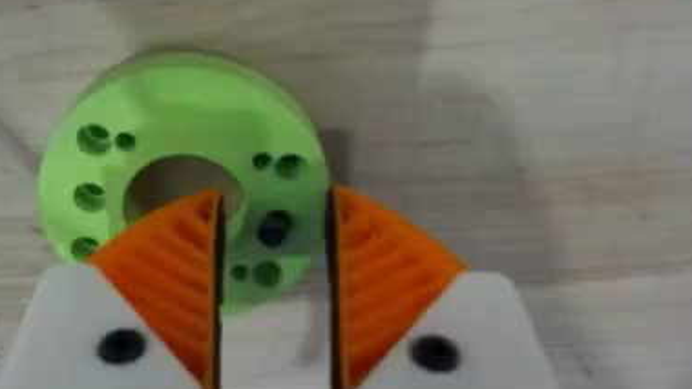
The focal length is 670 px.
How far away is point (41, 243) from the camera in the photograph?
0.218 meters

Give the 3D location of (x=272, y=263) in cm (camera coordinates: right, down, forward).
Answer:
(-2.5, 2.4, 22.6)

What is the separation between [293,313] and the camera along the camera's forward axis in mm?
247

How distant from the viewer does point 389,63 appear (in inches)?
8.10

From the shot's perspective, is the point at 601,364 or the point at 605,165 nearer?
the point at 605,165

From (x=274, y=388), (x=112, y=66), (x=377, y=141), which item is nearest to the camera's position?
(x=112, y=66)

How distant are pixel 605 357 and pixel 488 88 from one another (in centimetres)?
12.8

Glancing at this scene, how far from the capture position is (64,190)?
0.190 meters

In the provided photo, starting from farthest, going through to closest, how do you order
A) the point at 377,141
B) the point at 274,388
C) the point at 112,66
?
the point at 274,388 > the point at 377,141 > the point at 112,66

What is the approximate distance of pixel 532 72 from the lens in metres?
0.214

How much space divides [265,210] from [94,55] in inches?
2.82

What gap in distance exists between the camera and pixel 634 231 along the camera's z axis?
0.249 meters

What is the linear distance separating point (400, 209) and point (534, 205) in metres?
0.046

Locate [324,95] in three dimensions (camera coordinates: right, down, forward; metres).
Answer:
(-0.007, -0.031, 0.208)

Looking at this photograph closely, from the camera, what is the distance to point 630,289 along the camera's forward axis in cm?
26.2

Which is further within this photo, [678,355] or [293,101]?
[678,355]

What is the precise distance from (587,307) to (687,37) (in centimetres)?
10.3

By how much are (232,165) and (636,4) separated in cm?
12.8

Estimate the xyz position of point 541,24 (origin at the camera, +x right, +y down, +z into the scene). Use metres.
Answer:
(0.057, -0.051, 0.207)

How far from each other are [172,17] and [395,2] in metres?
0.065

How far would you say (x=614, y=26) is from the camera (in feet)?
0.691

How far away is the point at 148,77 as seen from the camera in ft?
0.584

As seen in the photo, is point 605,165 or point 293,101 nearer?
point 293,101
